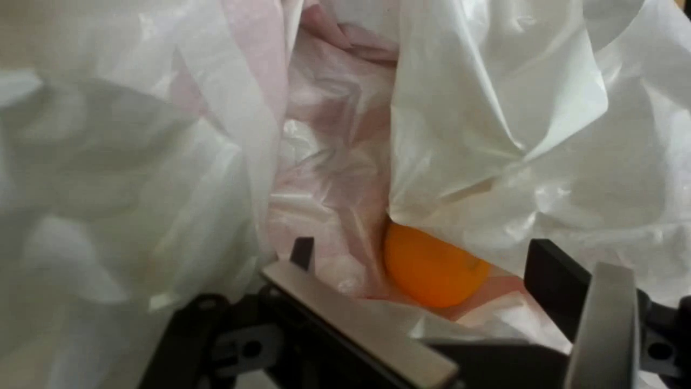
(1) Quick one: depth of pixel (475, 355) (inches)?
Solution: Approx. 3.5in.
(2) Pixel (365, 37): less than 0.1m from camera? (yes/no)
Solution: No.
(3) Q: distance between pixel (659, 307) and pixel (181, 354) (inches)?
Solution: Approx. 5.1in.
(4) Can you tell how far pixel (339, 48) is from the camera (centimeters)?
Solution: Approx. 22.5cm.
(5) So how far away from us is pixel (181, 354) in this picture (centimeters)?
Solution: Approx. 8.3cm.
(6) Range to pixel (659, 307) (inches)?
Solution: Approx. 4.6in.
